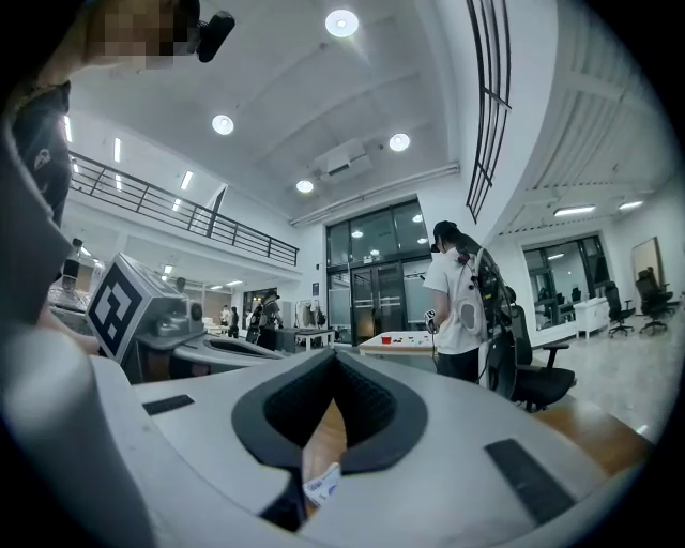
Which is closer: the point at <337, 167>, the point at <335, 177>? Return JSON.
=> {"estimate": "point at <337, 167>"}
How far away does the point at <314, 181> sit from the point where this was shot (metres)? Return JSON.
=> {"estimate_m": 4.48}
Depth estimate for the point at <382, 200>, please. (in metres) Return JSON.
=> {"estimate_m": 4.34}
Which of these is closer to the viewer: the point at <431, 136> or the point at <256, 180>? Return JSON.
=> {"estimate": "point at <431, 136>"}
does the point at <465, 232> exceed 5 meters in distance from the camera
Return JSON.
=> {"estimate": false}
